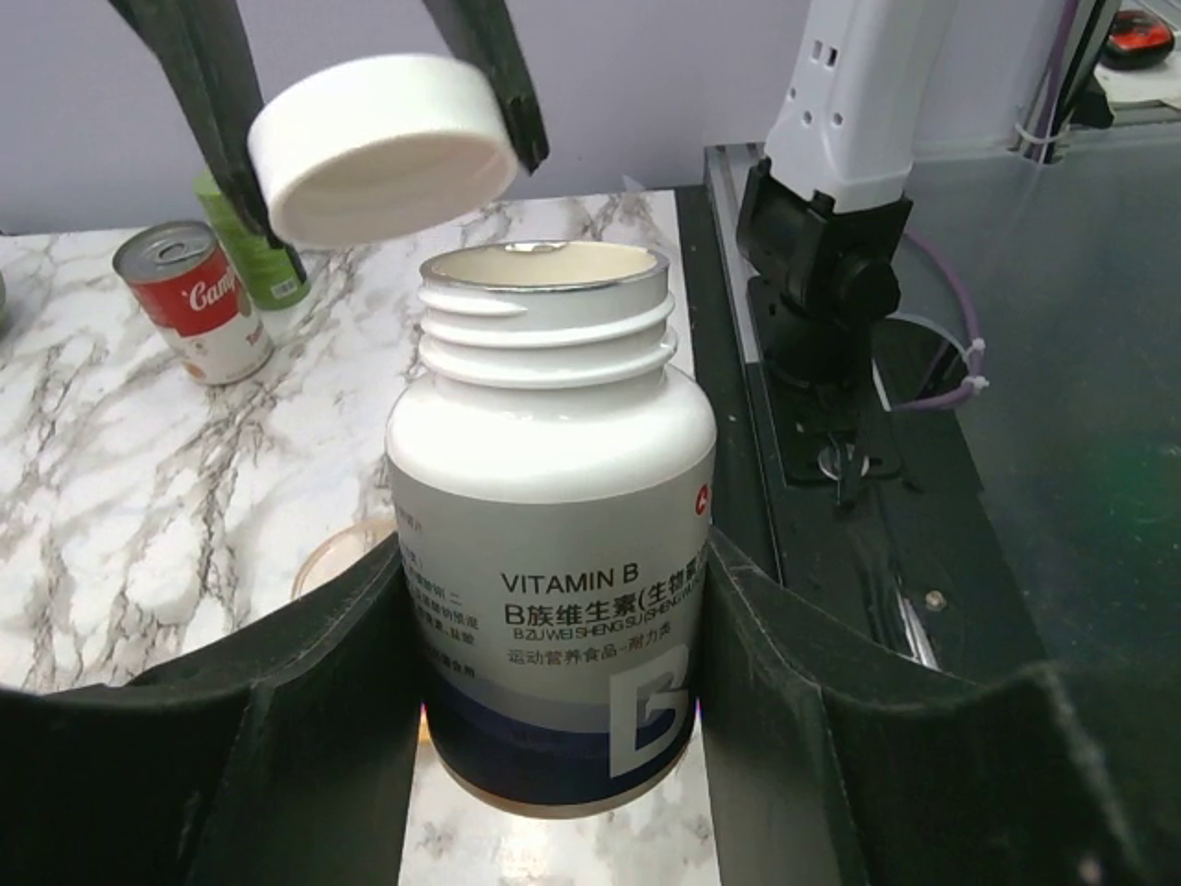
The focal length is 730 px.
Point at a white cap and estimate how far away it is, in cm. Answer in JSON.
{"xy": [382, 146], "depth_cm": 9.3}
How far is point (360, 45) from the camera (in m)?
0.609
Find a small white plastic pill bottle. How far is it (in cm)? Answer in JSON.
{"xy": [550, 443], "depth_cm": 9.1}
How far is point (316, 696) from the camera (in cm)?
8.3
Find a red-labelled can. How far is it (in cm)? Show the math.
Pixel: (174, 266)
Opposite edges: (159, 329), (234, 275)
Apparent span = √((234 − 159)² + (329 − 275)²) = 92 px
Physical span ≈ 6.3 cm
Distance = focal length × physical span / apparent span = 730 × 6.3 / 92 = 50.0 cm
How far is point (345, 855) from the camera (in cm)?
9.2
